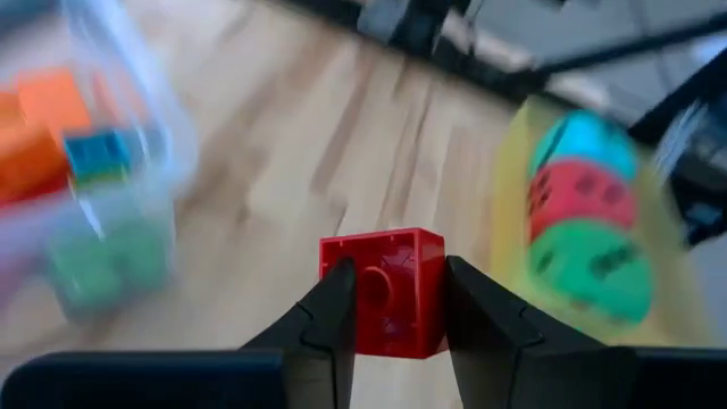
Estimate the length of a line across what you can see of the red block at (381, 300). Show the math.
True size ≈ 3.0 cm
Edges: (381, 232), (382, 355)
Size in pixels = √((382 - 381)² + (355 - 232)²) = 123 px
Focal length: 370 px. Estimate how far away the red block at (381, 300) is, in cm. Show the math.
Depth = focal length · true size / size in pixels = 370 · 3.0 / 123 = 9.0 cm
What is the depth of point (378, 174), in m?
0.393
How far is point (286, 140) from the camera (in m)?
0.382
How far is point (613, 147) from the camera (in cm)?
40.3
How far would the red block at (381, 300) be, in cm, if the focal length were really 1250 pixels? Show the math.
Depth = focal length · true size / size in pixels = 1250 · 3.0 / 123 = 30.5 cm
